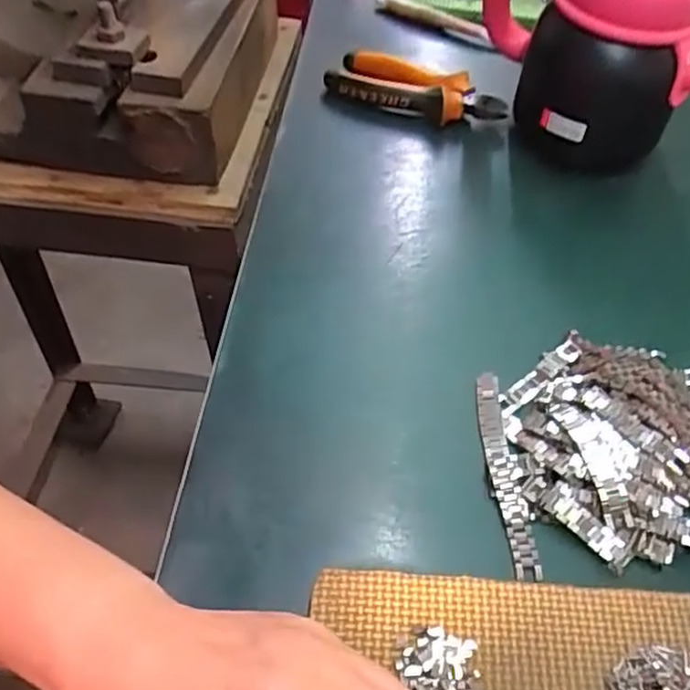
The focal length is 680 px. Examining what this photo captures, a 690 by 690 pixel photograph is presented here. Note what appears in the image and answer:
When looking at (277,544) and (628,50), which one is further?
(628,50)

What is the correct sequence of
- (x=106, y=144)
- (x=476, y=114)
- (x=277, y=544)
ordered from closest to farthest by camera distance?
(x=277, y=544)
(x=106, y=144)
(x=476, y=114)

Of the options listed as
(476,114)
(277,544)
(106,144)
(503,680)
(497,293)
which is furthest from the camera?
(476,114)

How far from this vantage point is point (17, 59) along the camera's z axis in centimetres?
53.3

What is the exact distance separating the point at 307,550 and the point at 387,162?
1.078 ft

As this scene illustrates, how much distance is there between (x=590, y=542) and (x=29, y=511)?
0.874 ft

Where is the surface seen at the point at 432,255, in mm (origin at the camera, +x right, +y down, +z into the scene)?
(61, -60, 482)

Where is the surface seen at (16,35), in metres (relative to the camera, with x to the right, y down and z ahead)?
(-0.237, -0.220, 0.537)

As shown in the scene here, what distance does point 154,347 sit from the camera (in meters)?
1.41

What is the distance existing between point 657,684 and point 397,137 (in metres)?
0.45

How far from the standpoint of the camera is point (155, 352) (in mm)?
1415

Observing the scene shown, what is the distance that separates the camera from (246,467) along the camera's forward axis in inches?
13.94

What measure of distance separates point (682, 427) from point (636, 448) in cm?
3.2

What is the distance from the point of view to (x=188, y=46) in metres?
0.52

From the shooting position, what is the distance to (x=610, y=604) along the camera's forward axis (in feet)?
0.99

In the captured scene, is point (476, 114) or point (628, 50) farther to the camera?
point (476, 114)

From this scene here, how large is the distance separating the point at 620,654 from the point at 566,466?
96 mm

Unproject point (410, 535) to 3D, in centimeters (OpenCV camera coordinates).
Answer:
(3.3, 9.7, 33.2)

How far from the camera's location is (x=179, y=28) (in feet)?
1.74

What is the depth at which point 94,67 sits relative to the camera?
48.7 centimetres

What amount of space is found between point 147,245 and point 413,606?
0.36 m

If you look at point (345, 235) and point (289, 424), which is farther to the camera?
point (345, 235)

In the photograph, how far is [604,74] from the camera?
502 millimetres
